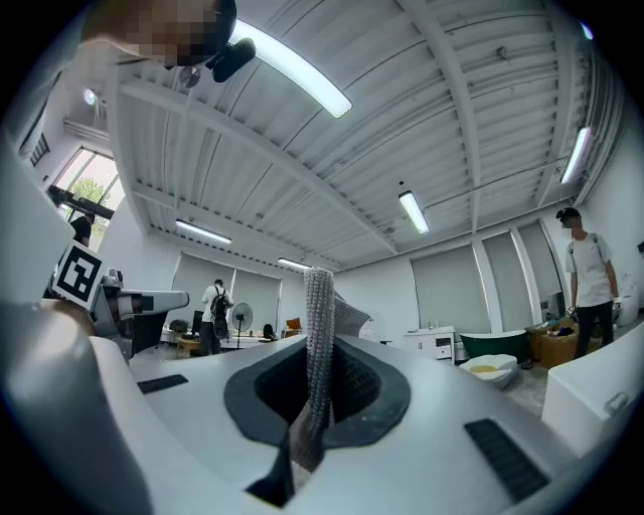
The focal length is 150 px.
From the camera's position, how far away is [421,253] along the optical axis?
343.5 cm

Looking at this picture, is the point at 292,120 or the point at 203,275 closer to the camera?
the point at 292,120

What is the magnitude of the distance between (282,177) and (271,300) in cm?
428.5

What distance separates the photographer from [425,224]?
2.224m

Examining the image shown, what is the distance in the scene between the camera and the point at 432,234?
314.4 centimetres

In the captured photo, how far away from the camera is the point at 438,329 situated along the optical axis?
8.363 ft

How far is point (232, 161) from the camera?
1589 millimetres

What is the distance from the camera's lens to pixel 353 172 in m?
1.819

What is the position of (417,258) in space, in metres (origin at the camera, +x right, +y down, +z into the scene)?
(2.359, -0.054, 3.510)

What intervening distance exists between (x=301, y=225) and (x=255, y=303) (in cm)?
327.7

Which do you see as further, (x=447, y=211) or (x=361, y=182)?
(x=447, y=211)

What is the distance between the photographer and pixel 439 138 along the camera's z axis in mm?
1207

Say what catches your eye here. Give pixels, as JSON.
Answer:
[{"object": "grey knitted cloth", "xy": [317, 332]}]

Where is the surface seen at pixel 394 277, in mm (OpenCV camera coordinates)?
(1856, 448, 3762)

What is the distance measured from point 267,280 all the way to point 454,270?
5.532m

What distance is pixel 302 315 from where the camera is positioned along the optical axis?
566.8 centimetres

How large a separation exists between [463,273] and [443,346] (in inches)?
66.44

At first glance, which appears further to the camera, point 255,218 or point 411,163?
point 255,218
